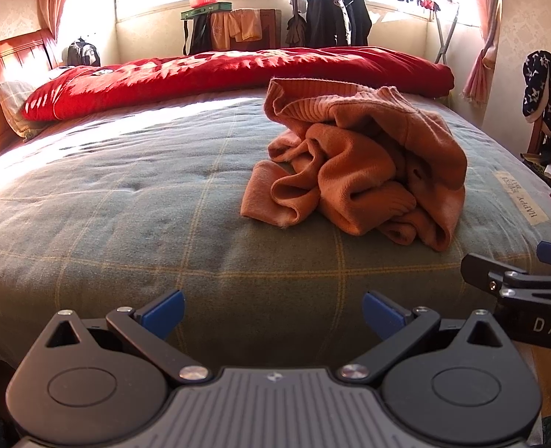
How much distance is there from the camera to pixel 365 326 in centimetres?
25.3

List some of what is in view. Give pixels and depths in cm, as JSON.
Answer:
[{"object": "green plaid bed cover", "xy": [130, 208], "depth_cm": 33.3}, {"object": "orange knit sweater", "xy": [366, 171], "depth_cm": 25.3}]

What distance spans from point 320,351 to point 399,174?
213mm

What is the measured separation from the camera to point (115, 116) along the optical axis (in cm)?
72.5

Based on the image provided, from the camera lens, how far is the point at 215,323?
0.245 m

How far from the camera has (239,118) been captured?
0.595m

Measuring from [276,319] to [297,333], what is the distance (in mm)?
27

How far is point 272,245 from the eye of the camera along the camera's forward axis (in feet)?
0.933

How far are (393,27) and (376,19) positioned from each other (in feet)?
0.648

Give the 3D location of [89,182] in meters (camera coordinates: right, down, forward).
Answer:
(-0.328, -0.074, 0.401)

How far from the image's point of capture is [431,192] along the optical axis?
0.290 metres

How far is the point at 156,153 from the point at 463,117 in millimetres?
2402

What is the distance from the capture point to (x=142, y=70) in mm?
856

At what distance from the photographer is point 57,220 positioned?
0.315 m

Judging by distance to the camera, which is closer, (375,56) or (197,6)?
(375,56)

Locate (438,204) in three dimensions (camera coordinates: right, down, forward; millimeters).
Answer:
(193, -24, 284)

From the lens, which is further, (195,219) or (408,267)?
(195,219)

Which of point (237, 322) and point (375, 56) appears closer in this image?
point (237, 322)
